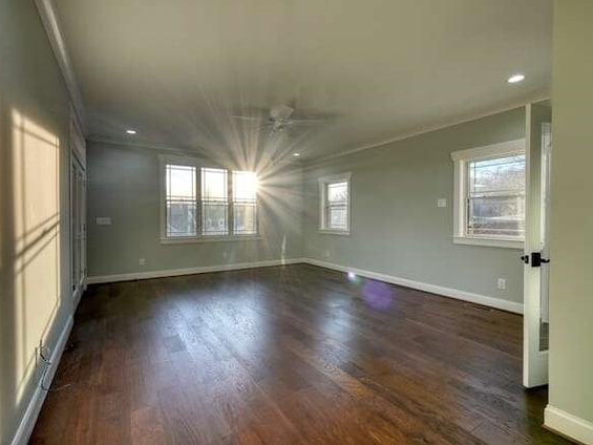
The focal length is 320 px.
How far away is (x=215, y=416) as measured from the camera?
1.91m

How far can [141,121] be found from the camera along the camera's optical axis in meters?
4.41

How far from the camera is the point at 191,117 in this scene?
4.21 m

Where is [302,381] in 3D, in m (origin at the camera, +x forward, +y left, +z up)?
(2.32, -0.04, -1.16)

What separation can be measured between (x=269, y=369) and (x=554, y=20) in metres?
2.92

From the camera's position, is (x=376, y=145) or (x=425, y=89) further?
(x=376, y=145)

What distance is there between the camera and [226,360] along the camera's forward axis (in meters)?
2.63

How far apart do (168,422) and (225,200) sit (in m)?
5.33

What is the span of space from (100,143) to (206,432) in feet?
17.4

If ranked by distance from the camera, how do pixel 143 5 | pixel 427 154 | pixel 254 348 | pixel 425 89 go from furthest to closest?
1. pixel 427 154
2. pixel 425 89
3. pixel 254 348
4. pixel 143 5

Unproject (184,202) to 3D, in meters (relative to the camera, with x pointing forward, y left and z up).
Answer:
(6.31, 2.27, 0.41)

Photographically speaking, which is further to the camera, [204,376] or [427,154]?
[427,154]

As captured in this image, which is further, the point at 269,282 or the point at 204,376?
the point at 269,282

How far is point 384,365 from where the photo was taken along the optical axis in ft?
8.44

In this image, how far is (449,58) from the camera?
2765 mm

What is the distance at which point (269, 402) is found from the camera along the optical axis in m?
2.06

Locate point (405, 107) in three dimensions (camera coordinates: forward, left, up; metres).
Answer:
(3.97, -1.36, 1.43)

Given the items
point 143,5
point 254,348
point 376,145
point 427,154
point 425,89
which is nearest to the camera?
point 143,5

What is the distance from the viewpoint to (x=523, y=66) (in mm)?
2940

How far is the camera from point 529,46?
8.53 ft

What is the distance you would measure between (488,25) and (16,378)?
145 inches

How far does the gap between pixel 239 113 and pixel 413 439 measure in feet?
12.4

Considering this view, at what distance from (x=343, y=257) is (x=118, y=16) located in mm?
5509
